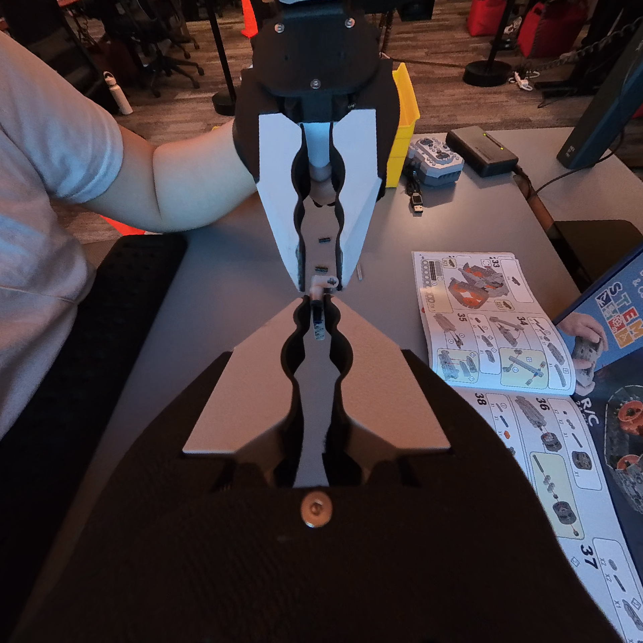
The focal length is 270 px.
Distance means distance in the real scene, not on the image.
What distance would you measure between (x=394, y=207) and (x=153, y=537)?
1.466ft

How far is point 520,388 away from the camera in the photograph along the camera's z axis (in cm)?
25.1

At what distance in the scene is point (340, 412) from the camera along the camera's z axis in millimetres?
73

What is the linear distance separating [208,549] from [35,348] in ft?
1.113

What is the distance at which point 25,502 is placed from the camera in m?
0.212

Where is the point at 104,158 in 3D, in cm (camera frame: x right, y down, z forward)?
(-22.9, -17.2, 28.5)

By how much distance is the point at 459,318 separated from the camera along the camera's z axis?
0.933ft

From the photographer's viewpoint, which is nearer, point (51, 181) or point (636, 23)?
point (51, 181)

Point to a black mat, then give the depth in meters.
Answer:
(87, 348), 0.284 meters

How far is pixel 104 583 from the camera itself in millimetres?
42

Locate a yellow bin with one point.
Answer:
[403, 122]

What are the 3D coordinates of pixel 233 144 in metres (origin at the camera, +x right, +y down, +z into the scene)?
(-0.095, -0.192, 0.292)

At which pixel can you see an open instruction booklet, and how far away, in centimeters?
(487, 330), 27.0 centimeters

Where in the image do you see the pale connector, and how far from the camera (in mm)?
(322, 281), 146 mm

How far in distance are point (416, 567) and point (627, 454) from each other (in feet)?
0.841

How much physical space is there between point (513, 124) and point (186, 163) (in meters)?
2.580

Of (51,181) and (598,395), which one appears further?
(51,181)

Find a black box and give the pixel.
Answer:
(480, 149)

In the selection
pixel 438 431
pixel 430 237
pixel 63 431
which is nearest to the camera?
pixel 438 431

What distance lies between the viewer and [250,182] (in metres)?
0.319

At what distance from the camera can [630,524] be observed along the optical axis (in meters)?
0.187

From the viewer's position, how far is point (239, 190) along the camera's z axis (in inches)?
12.82
